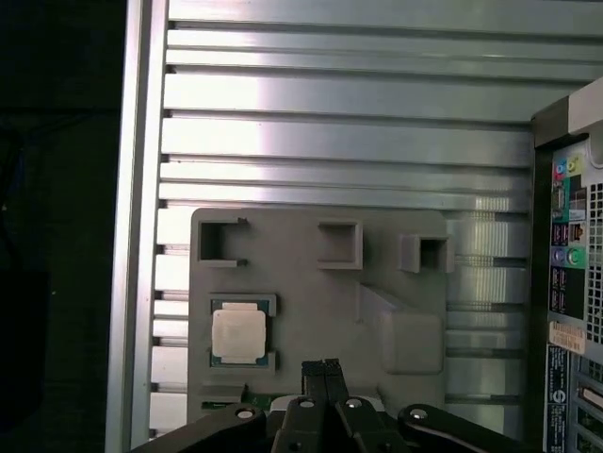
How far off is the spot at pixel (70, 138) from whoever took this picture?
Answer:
~1175 millimetres
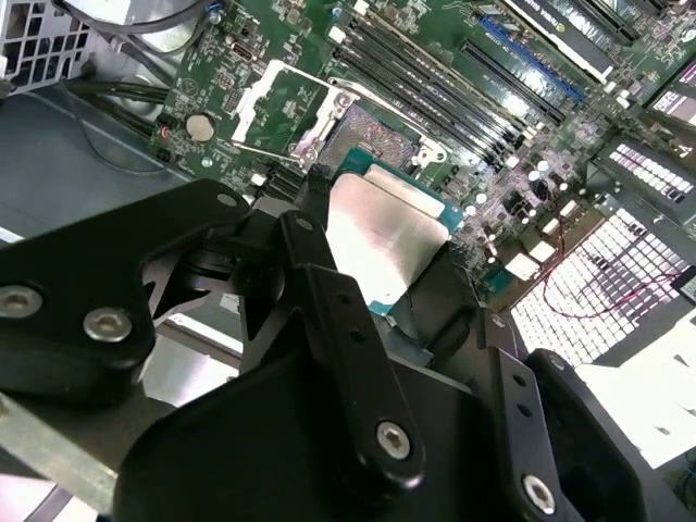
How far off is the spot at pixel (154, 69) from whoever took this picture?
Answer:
~310 millimetres
